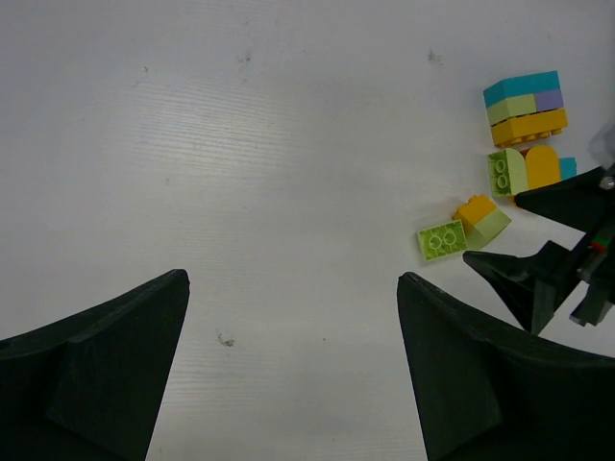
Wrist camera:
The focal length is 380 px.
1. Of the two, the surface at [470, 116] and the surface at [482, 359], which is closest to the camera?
Between the surface at [470, 116] and the surface at [482, 359], the one more in the foreground is the surface at [482, 359].
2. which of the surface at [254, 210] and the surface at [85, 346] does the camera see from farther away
When the surface at [254, 210] and the surface at [85, 346] are compared by camera distance, the farther is the surface at [254, 210].
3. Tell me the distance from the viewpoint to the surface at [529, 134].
The surface at [529, 134] sits 37.0 cm from the camera.
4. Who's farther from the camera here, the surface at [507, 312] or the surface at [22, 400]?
Comparing the surface at [507, 312] with the surface at [22, 400], the object at greater depth is the surface at [507, 312].
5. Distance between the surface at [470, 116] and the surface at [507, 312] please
Straight-line distance, the surface at [470, 116] to the surface at [507, 312]: 21.2 cm.
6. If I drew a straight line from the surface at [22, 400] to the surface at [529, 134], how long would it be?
The vector from the surface at [22, 400] to the surface at [529, 134] has a length of 43.0 cm.
